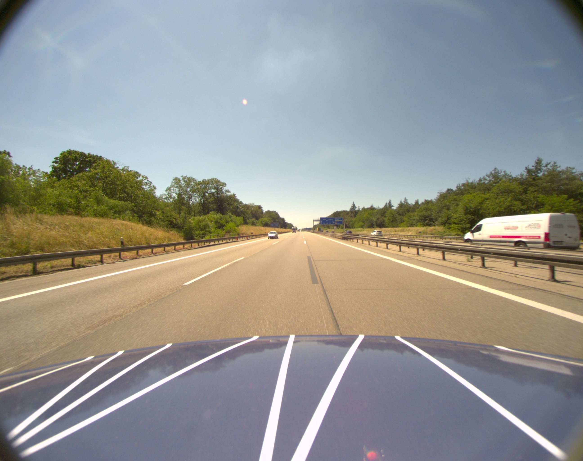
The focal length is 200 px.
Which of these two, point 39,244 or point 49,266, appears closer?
point 49,266

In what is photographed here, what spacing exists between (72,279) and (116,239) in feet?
26.0

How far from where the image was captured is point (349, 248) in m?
18.1

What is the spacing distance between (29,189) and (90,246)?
601cm

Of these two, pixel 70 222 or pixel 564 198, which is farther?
pixel 564 198

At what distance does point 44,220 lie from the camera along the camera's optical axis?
496 inches

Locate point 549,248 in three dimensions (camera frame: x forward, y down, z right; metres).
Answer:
(12.46, 0.94, 15.63)

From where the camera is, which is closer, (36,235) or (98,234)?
(36,235)

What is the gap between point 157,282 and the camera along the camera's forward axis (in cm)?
685

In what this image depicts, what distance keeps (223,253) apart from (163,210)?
31.1m

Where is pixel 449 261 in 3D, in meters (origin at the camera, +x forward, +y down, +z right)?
(10.43, 1.45, 8.01)

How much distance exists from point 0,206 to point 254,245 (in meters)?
17.1

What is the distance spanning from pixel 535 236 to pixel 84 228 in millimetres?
30116

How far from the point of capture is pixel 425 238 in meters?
45.0

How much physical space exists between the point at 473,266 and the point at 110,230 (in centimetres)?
2232

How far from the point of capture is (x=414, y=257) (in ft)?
38.9

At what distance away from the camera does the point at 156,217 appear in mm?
29486

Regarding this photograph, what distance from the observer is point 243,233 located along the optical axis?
4065 cm

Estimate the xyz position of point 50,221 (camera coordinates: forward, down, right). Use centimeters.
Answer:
(1243, -66, -1470)

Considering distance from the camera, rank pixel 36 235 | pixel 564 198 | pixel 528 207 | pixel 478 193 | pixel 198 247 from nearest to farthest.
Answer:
pixel 36 235 → pixel 198 247 → pixel 564 198 → pixel 528 207 → pixel 478 193

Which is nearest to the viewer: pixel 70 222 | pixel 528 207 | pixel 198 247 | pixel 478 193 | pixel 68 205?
pixel 70 222

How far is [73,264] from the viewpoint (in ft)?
31.5

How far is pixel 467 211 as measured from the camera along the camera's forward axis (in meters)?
41.4
